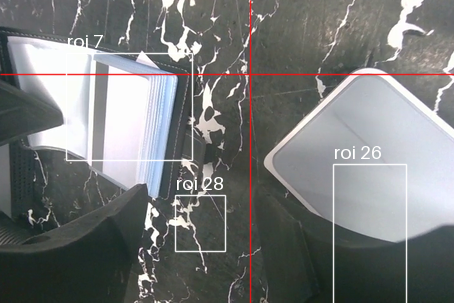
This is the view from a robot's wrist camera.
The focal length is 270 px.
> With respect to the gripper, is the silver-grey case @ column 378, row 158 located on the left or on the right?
right
